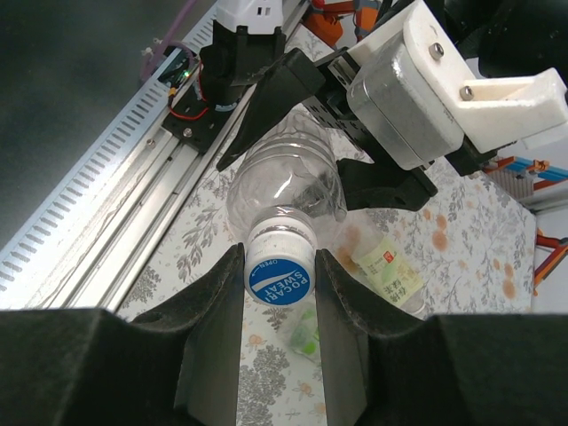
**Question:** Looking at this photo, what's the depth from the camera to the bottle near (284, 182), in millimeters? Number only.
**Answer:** 172

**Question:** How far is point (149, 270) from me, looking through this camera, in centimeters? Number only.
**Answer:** 41.9

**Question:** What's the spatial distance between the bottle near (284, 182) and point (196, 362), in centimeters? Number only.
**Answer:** 11.6

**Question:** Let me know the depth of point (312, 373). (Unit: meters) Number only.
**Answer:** 0.475

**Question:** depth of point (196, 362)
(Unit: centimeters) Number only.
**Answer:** 6.6

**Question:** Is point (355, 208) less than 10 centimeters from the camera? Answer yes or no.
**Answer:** no

